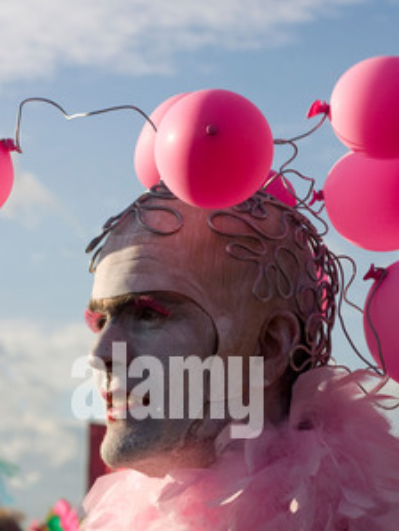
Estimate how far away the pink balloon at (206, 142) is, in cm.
193.3
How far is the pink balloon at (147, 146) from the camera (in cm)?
241.0
